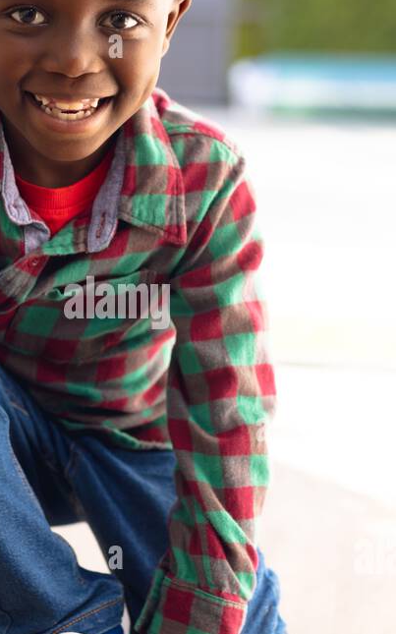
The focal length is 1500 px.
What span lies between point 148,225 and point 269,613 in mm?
417

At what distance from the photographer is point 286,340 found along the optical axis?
10.6 feet

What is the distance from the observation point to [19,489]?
1.38 meters

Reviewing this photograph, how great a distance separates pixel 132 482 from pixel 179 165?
1.10ft

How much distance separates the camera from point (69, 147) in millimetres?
1324

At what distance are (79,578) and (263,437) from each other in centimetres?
22

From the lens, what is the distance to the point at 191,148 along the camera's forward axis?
144cm

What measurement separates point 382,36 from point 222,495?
9.91 meters

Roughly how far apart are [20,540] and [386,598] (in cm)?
66

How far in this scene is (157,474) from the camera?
5.14ft

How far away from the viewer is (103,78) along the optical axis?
1278 mm

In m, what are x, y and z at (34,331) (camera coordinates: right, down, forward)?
(-0.16, 0.01, 1.47)

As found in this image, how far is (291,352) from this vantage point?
3.12m

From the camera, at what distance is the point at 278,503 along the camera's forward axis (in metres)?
2.20

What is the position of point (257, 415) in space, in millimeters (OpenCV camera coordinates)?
(57, 94, 1425)

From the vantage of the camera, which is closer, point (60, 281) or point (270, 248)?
point (60, 281)

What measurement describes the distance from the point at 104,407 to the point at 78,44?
1.45ft

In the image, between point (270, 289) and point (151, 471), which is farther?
point (270, 289)

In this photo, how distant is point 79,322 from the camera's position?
1.48m

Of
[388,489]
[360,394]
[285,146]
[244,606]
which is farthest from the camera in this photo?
[285,146]

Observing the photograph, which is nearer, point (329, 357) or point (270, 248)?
point (329, 357)

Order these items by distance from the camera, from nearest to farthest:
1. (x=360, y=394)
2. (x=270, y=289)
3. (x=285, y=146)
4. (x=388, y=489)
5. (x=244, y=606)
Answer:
1. (x=244, y=606)
2. (x=388, y=489)
3. (x=360, y=394)
4. (x=270, y=289)
5. (x=285, y=146)

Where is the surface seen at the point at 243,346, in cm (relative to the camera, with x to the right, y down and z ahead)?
(4, 3, 142)
